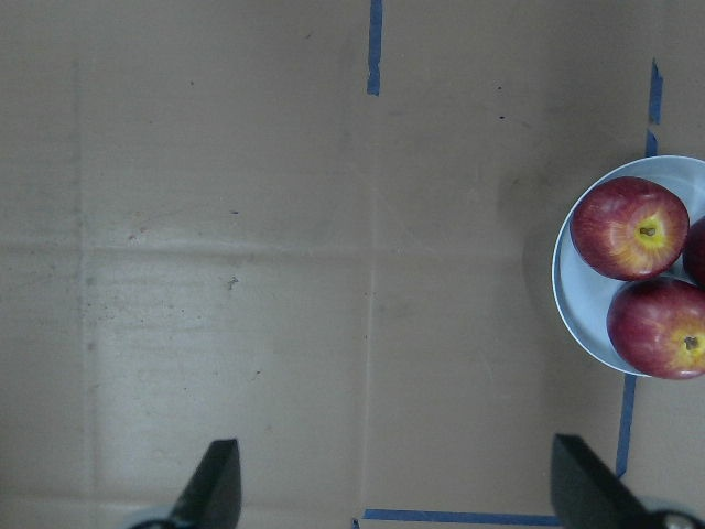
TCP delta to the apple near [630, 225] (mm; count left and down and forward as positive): (-183, -67, +208)
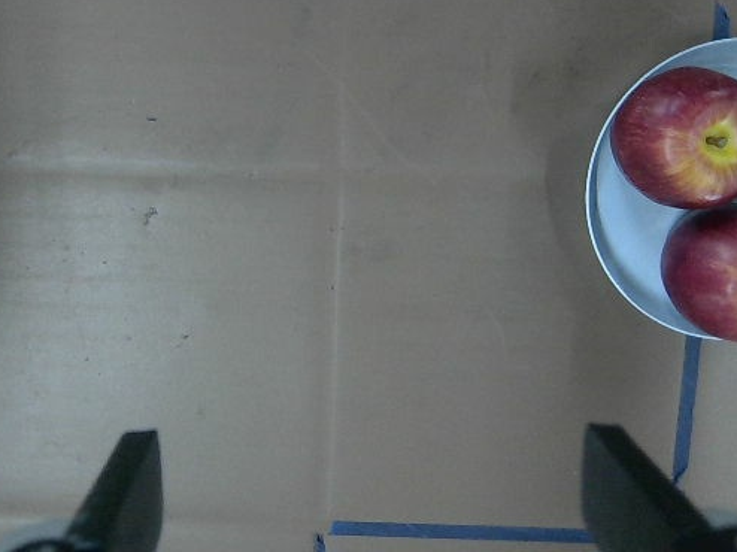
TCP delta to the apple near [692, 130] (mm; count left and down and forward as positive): (-183, -73, +205)
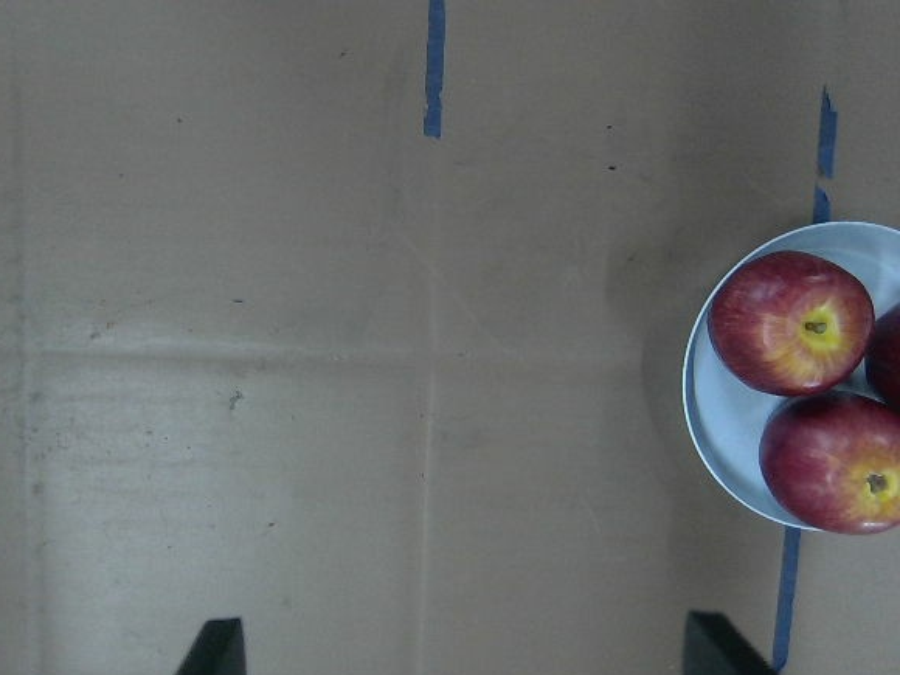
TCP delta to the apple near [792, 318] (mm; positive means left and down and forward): (-183, -66, +211)
